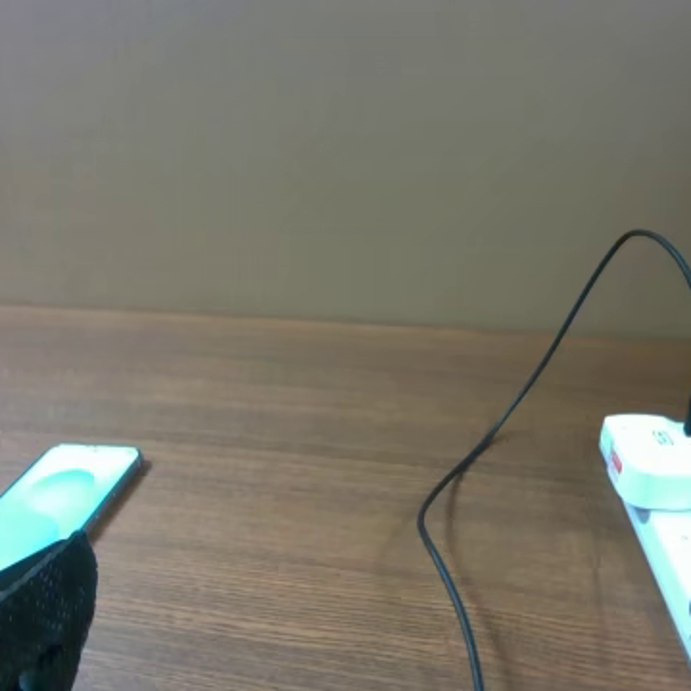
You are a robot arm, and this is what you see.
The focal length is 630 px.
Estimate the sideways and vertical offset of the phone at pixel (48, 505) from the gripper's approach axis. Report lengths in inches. Move 8.4 inches left and 7.0 inches down.
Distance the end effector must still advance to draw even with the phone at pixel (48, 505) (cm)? The phone at pixel (48, 505) is 23.1 centimeters ahead.
